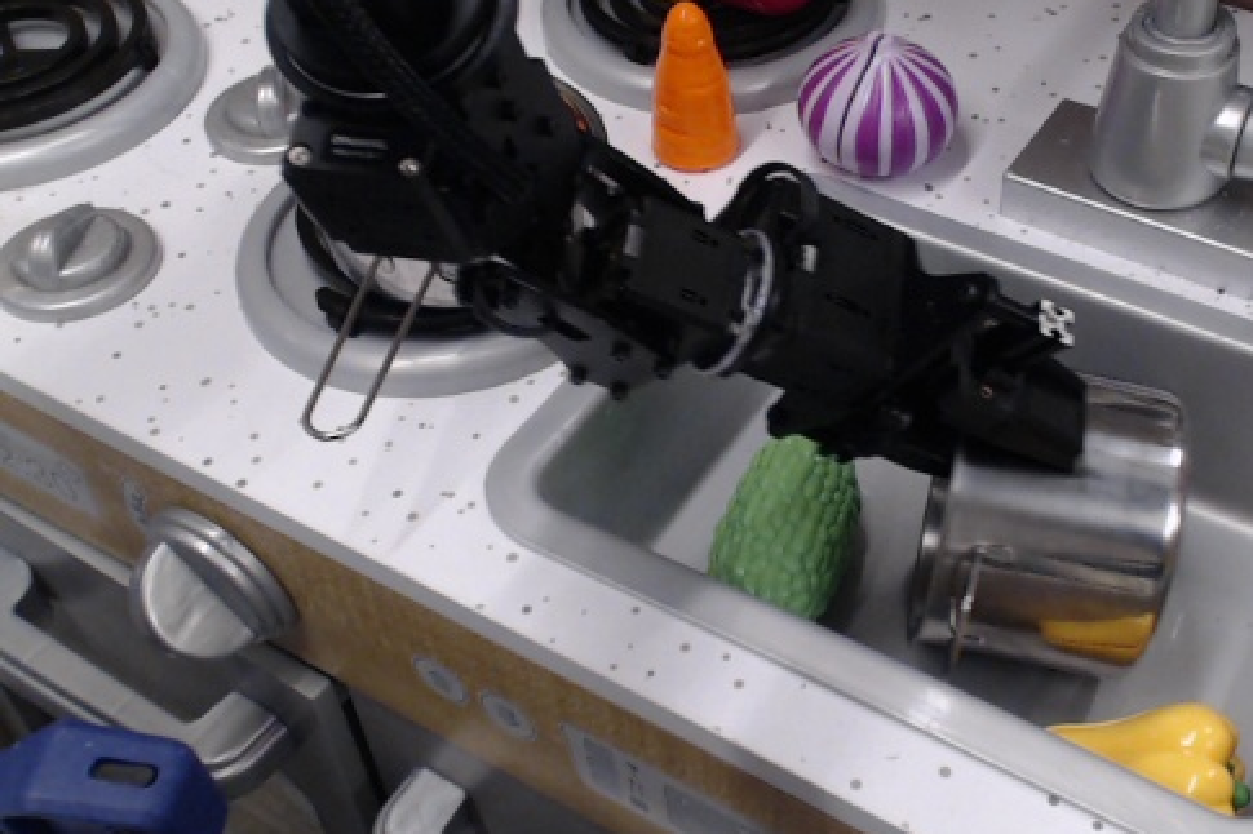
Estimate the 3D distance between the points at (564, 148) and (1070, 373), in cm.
16.0
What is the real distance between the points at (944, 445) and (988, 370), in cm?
4.3
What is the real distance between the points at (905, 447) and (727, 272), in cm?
8.1
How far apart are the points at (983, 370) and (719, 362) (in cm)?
7.1
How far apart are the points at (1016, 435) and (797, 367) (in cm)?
6.5
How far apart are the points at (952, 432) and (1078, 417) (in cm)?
3.7
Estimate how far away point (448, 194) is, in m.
0.303
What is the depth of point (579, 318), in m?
0.377
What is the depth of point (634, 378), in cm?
40.7
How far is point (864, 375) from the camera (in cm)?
41.3
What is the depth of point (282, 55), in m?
0.306
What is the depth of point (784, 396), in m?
0.460
